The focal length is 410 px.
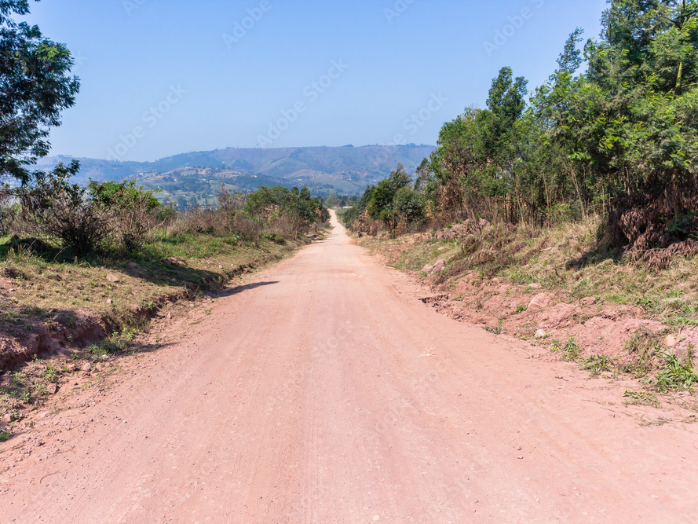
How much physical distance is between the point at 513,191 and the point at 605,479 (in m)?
14.5

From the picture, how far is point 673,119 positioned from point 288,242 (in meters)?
28.9

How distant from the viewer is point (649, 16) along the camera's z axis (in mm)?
9178

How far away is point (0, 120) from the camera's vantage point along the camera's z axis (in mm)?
9373

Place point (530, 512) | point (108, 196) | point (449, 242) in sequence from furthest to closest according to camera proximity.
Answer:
1. point (449, 242)
2. point (108, 196)
3. point (530, 512)

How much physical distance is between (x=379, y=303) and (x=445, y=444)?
582 cm

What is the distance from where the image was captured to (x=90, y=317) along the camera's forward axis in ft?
22.1

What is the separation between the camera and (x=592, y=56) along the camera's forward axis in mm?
8461

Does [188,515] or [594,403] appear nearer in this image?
[188,515]

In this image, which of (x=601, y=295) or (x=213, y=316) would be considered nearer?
(x=601, y=295)

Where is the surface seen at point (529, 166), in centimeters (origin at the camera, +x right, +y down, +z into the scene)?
(655, -345, 1488)

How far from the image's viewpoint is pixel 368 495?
2.96 m

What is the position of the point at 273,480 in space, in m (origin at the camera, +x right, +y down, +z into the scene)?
(-0.59, 1.69, 3.17)

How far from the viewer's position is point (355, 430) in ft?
12.7

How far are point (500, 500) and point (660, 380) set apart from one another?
8.85 ft

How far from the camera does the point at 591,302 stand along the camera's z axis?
6.76 metres

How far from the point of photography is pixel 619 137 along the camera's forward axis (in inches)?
262

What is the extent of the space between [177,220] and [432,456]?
18762mm

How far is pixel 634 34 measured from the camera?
384 inches

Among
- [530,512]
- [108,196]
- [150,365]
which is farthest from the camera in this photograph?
[108,196]

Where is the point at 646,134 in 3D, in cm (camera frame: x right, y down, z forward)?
(456, -195, 629)

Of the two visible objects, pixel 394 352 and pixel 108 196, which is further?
pixel 108 196

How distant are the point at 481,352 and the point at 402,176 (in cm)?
3784
